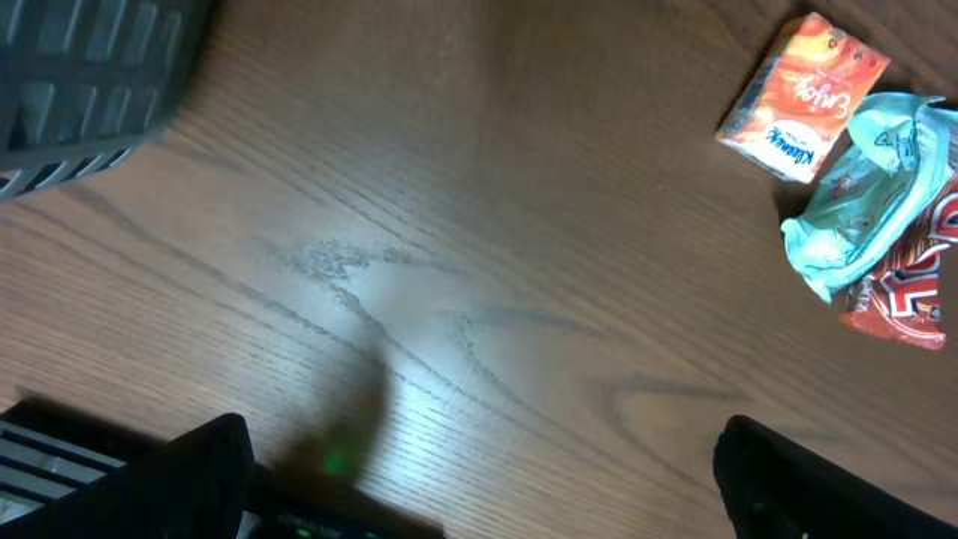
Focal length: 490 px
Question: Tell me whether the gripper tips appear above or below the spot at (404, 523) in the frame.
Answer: above

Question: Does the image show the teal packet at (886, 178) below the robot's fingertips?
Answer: no

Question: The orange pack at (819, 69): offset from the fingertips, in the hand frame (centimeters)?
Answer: right by 17.7 centimetres, up by 5.5 centimetres and forward by 20.2 centimetres

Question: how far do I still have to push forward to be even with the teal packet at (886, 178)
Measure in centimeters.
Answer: around 19.3 centimetres

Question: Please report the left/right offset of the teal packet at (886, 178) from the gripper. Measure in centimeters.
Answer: right by 22.6 centimetres

